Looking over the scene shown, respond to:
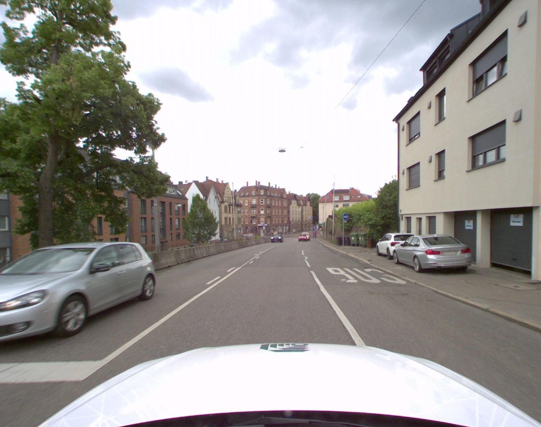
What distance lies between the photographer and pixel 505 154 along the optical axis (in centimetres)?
980

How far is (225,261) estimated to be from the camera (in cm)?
1689

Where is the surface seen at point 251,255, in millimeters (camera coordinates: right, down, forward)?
(-1297, 2979, 20591)

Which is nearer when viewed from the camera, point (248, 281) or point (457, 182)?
point (248, 281)

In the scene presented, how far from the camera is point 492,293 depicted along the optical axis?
6815 mm

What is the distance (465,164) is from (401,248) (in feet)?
14.1

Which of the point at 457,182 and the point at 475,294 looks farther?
the point at 457,182

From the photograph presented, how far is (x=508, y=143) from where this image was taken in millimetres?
9628

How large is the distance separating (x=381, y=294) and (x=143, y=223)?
147ft

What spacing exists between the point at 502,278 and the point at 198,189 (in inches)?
2553

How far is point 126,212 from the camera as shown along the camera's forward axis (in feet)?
54.1

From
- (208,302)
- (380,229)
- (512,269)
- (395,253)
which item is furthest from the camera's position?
(380,229)

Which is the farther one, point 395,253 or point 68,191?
point 68,191

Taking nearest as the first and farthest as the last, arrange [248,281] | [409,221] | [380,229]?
1. [248,281]
2. [409,221]
3. [380,229]

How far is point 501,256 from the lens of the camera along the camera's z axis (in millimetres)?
10685

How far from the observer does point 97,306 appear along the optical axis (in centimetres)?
519

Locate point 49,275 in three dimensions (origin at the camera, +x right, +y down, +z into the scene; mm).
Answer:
(-3665, 1035, 4987)

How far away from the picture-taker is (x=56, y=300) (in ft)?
15.1

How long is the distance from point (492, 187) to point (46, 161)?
1731 cm

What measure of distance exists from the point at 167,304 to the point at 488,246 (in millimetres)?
11905

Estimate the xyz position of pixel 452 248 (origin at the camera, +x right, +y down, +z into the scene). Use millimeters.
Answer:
(6515, 1249, 10265)

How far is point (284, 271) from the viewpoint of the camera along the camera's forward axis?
1139 centimetres

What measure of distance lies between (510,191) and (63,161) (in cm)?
1759
